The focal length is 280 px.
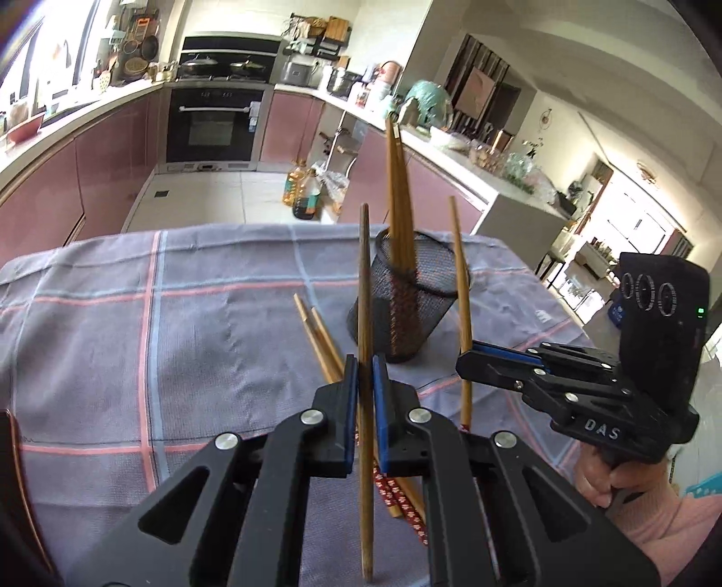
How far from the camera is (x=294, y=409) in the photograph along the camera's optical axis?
0.192 meters

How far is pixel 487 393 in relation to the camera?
0.256m

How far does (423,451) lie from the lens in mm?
68

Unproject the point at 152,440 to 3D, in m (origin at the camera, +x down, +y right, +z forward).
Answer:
(0.101, -0.144, 0.128)

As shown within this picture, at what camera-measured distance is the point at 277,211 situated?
5.799 ft

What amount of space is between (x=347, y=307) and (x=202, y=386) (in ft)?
0.540

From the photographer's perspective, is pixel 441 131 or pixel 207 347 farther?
pixel 441 131

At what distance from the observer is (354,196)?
1.409 meters

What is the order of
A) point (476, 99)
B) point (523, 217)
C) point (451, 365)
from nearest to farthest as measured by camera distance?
point (451, 365), point (523, 217), point (476, 99)

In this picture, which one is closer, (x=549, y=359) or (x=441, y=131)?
(x=549, y=359)

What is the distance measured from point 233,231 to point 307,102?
6.965 ft

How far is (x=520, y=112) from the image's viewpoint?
10.693 ft

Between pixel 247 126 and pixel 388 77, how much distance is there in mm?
1157

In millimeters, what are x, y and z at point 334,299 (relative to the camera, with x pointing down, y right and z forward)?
(8, -31, 292)

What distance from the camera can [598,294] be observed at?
3335 mm

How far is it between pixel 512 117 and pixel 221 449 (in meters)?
4.939

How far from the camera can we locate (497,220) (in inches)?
28.55

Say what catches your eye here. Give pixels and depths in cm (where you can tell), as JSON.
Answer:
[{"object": "grey cloth", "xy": [136, 325], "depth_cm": 18.3}, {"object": "dark brown chopstick", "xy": [364, 289], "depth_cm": 15.3}, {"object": "oven", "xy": [212, 122], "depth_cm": 162.1}, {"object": "black mesh cup", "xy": [409, 296]}]
